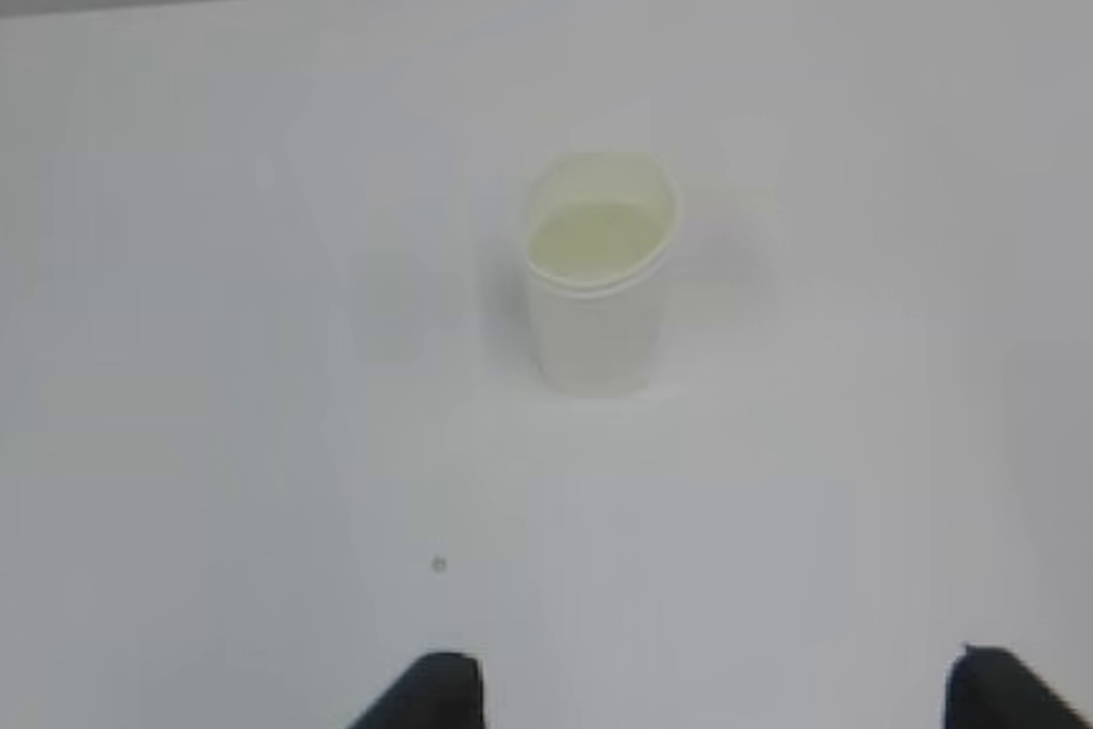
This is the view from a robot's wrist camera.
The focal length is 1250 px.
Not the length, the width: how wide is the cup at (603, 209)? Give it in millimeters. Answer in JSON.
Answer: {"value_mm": 54}
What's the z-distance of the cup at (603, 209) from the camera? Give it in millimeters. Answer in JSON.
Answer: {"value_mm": 528}
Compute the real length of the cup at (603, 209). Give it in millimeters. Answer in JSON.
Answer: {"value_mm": 101}
